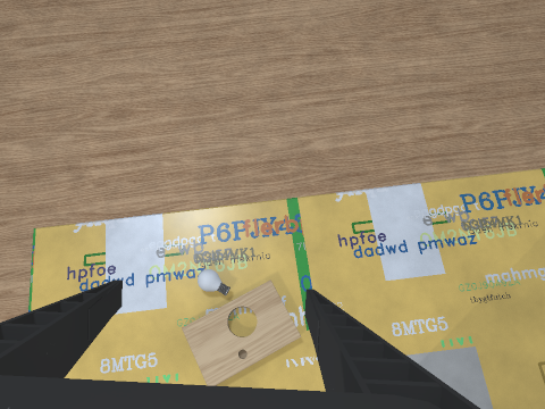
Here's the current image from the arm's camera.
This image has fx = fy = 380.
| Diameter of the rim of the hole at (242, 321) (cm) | 3.4 |
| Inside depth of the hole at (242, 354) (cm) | 0.9 |
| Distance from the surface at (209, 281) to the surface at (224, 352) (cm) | 8.1 |
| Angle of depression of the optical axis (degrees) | 72 |
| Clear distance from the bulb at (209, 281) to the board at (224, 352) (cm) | 0.9 |
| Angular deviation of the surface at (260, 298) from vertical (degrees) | 90 |
